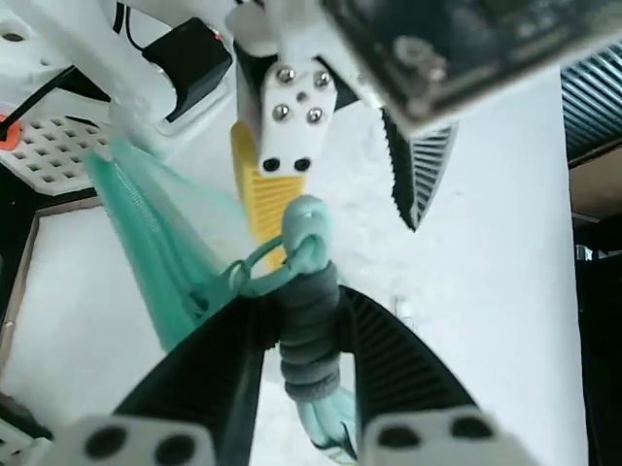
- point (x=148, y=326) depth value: 276 millimetres
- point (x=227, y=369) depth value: 96 millimetres
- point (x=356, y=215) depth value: 378 millimetres
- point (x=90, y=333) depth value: 256 millimetres
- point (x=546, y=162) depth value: 553 millimetres
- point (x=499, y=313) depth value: 457 millimetres
